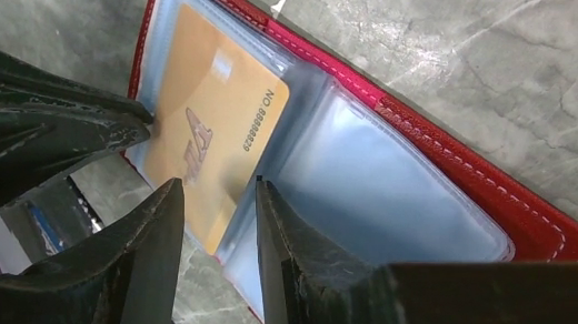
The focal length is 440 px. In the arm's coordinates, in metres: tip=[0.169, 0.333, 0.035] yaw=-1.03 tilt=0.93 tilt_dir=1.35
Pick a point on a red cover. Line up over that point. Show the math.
Red cover: pixel (544, 234)
Spot straight below the gripper: (235, 182)
Offset right in the picture ~ 0.088 m
Offset up in the picture ~ 0.008 m, ignoring height (the point only appears below the landing spot because of the viewpoint)
Picture right, in the arm's axes = (cos(yaw), sin(yaw)) = (cos(-1.03), sin(-1.03)) = (0.515, -0.857)
Picture up, in the arm's axes = (-sin(yaw), cos(yaw)) = (0.857, 0.515)
Move = offset right * picture right + offset up * picture up = 0.088 * (0.515, -0.857) + 0.008 * (0.857, 0.515) = (0.052, -0.071) m
Target = tip + move = (0.169, 0.333) + (0.052, -0.071) = (0.221, 0.262) m
Length of the move = sqrt(0.052**2 + (-0.071)**2) = 0.088 m
Already lined up (within 0.02 m)? 0.088 >= 0.02, so no
